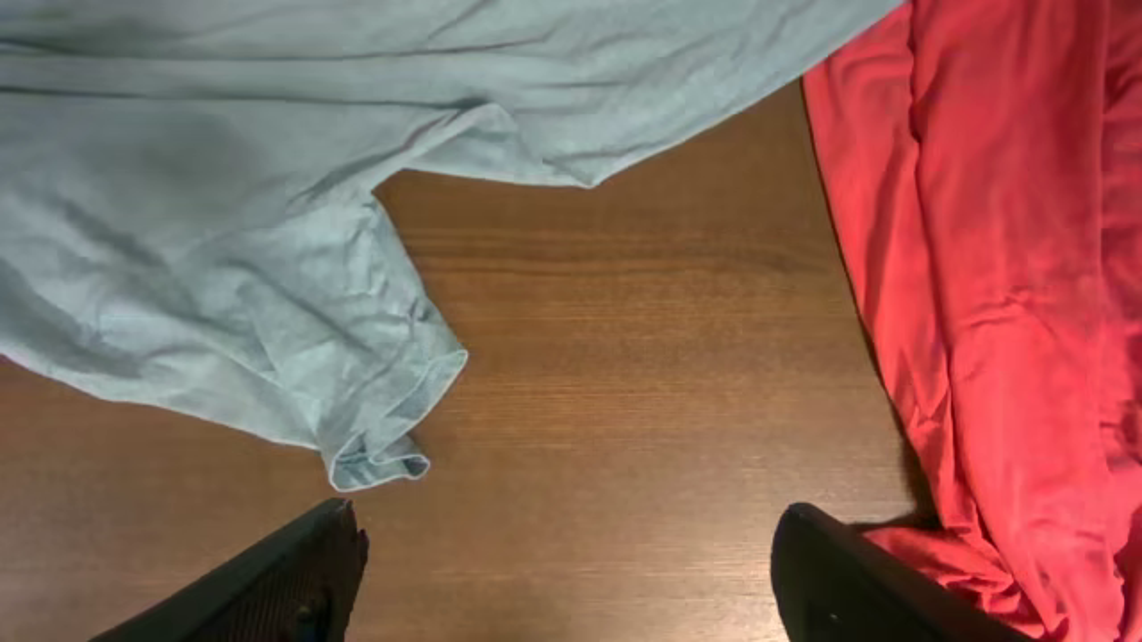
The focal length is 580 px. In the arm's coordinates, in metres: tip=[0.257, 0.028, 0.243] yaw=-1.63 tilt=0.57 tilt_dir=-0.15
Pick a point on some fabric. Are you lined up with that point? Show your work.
Fabric: pixel (976, 100)
Where the gripper would land: (545, 438)
Gap right in the picture ≈ 0.273 m
Gap up in the picture ≈ 0.212 m
Picture right, in the arm's axes = (cos(yaw), sin(yaw)) = (cos(-1.63), sin(-1.63)) = (-0.059, -0.998)
Picture up, in the arm's axes = (-sin(yaw), cos(yaw)) = (0.998, -0.059)
Move = gap right · picture right + gap up · picture up = 0.273 · (-0.059, -0.998) + 0.212 · (0.998, -0.059) = (0.195, -0.285) m
Target = tip + move = (0.257, 0.028) + (0.195, -0.285) = (0.452, -0.257) m
Distance to move = √(0.195² + (-0.285)²) = 0.345 m
Lined up (within 0.02 m)? 0.345 ≥ 0.02, so no
